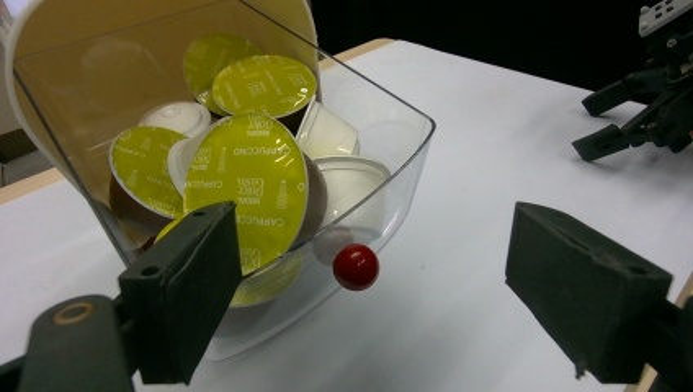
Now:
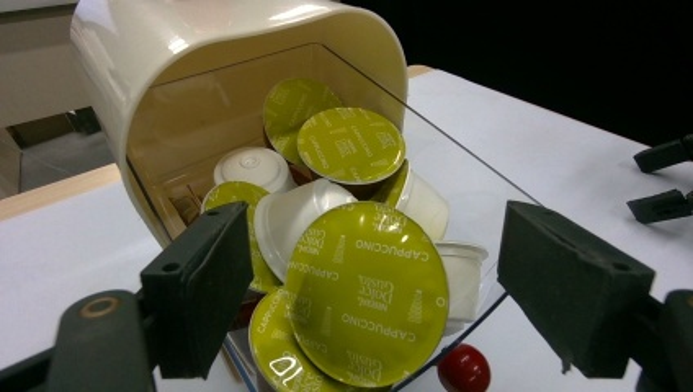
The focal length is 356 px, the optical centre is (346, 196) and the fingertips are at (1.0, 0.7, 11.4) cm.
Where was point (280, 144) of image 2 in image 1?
[202, 96]
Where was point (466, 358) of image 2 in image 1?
[357, 254]
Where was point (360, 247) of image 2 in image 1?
[237, 154]
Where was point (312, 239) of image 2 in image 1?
[202, 157]
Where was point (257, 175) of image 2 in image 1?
[177, 123]
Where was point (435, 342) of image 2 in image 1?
[298, 222]
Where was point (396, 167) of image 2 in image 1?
[305, 102]
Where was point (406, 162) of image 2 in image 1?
[315, 98]
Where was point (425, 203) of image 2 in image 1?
[332, 130]
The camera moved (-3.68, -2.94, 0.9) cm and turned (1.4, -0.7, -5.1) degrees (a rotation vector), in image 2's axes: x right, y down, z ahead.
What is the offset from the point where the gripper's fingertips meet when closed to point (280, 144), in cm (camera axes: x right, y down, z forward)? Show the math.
Same point in image 1: (202, 96)
Lens distortion: small
Without the rotation = (202, 96) rotated by (-1.4, 0.7, 5.1) degrees = (217, 94)
Parallax in x = 217 − 280 = -63 px
Pixels from centre = 217 − 346 = -129 px
Depth = (focal length × move right − pixels from centre × move ahead) ÷ parallax = (356 × (-3.68) − (-129) × 0.9) ÷ (-63) = (-1310.08 − (-116.1)) ÷ (-63) = -1193.98 ÷ (-63) = 19.0 cm
Right of the camera = (x − centre x) × depth ÷ focal length = (280 − 346) × 19.0 ÷ 356 = -3.5 cm
Down from the camera = (y − centre y) × depth ÷ focal length = (144 − 196) × 19.0 ÷ 356 = -2.8 cm
From the fingertips = (right, down, depth) − fingertips = (-3.5, -2.8, 19.0) − (1.0, 0.7, 11.4) = (-4.5, -3.5, 7.6) cm
Between the fingers? no
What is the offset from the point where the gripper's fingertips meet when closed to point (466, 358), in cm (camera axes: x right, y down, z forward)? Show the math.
Same point in image 1: (357, 254)
Lens distortion: small
Without the rotation = (357, 254) rotated by (-1.4, 0.7, 5.1) degrees = (356, 264)
Parallax in x = 356 − 466 = -110 px
Pixels from centre = 356 − 346 = 10 px
Depth = (focal length × move right − pixels from centre × move ahead) ÷ parallax = (356 × (-3.68) − 10 × 0.9) ÷ (-110) = (-1310.08 − 9) ÷ (-110) = -1319.08 ÷ (-110) = 12.0 cm
Right of the camera = (x − centre x) × depth ÷ focal length = (466 − 346) × 12.0 ÷ 356 = 4.0 cm
Down from the camera = (y − centre y) × depth ÷ focal length = (358 − 196) × 12.0 ÷ 356 = 5.5 cm
From the fingertips = (right, down, depth) − fingertips = (4.0, 5.5, 12.0) − (1.0, 0.7, 11.4) = (3.0, 4.8, 0.6) cm
Between the fingers? no
